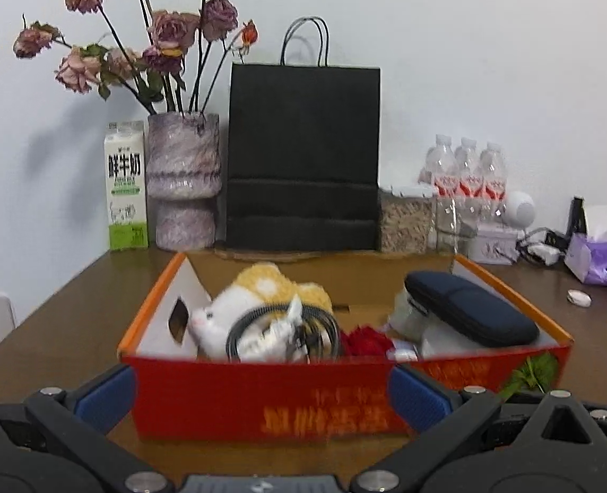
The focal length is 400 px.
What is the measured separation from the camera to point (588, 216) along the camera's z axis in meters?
0.624

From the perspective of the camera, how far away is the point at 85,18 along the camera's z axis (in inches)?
25.09

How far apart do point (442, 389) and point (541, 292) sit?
0.565 meters

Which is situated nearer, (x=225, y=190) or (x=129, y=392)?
(x=129, y=392)

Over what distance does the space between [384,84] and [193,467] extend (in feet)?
2.385

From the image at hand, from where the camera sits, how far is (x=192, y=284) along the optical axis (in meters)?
0.406

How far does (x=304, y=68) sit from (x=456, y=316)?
48.5 cm

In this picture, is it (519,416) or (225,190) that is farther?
(225,190)

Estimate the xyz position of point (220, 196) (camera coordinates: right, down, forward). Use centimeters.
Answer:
(-14.9, -9.1, 70.5)

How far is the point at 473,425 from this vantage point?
0.077 meters

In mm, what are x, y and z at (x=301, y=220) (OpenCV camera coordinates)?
(-4, -44, 667)

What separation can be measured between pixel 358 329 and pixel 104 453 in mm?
268

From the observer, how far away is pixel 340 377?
0.225m

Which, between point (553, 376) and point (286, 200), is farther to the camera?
point (286, 200)

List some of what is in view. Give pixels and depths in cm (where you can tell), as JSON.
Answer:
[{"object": "brown table", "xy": [65, 306], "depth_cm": 42.5}, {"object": "yellow-and-white plush toy", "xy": [267, 291], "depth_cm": 36.0}, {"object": "red cardboard box", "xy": [267, 402], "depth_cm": 22.6}, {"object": "coiled black cable", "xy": [330, 326]}]

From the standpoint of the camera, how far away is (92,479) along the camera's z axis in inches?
1.97

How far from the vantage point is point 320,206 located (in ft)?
2.183

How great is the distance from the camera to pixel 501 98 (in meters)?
0.748
